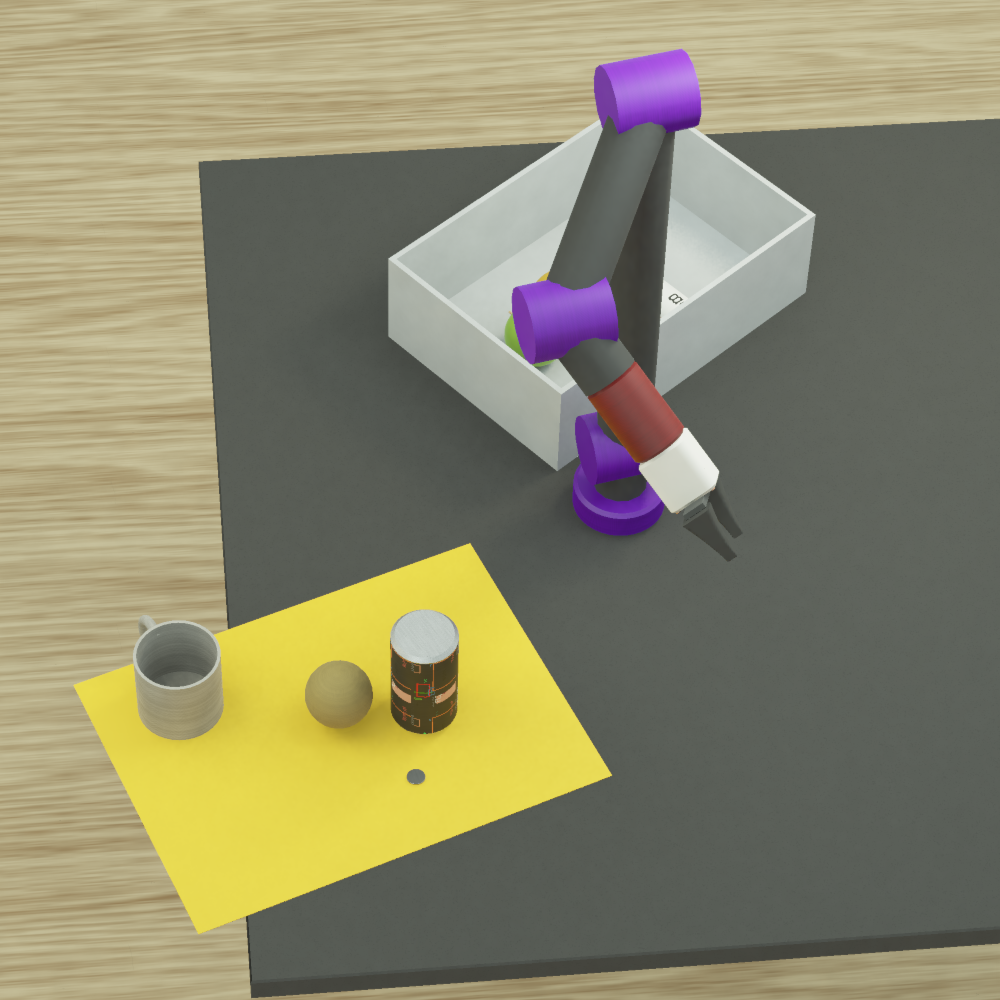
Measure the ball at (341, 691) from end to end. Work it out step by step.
Physical size ≈ 6.5 cm
Edges: (315, 718), (362, 670)
Size in pixels = √((362 − 315)² + (718 − 670)²) = 67 px
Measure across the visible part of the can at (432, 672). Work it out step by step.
Physical size ≈ 6.5 cm
Edges: (390, 672), (457, 672)
Size in pixels = 457 − 390 = 67 px
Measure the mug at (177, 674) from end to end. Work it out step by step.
Physical size ≈ 11.5 cm
Edges: (174, 621), (182, 739)
Size in pixels = √((182 − 174)² + (739 − 621)²) = 118 px
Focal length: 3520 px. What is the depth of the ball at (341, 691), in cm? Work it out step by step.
Distance from the camera = focal length × physical size ÷ size in pixels = 3520 × 6.5 ÷ 67 = 341.5 cm
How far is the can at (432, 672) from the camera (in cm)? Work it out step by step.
Distance from the camera = focal length × physical size ÷ size in pixels = 3520 × 6.5 ÷ 67 = 341.5 cm
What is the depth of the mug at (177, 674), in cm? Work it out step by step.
Distance from the camera = focal length × physical size ÷ size in pixels = 3520 × 11.5 ÷ 118 = 343.1 cm
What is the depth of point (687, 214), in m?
3.917
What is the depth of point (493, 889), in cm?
333.6
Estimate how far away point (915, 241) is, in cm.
390.2
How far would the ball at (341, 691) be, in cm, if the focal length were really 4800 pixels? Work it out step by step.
Distance from the camera = focal length × physical size ÷ size in pixels = 4800 × 6.5 ÷ 67 = 465.7 cm
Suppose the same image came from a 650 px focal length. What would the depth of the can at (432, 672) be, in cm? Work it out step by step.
Distance from the camera = focal length × physical size ÷ size in pixels = 650 × 6.5 ÷ 67 = 63.1 cm
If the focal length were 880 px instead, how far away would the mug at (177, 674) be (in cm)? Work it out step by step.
Distance from the camera = focal length × physical size ÷ size in pixels = 880 × 11.5 ÷ 118 = 85.8 cm
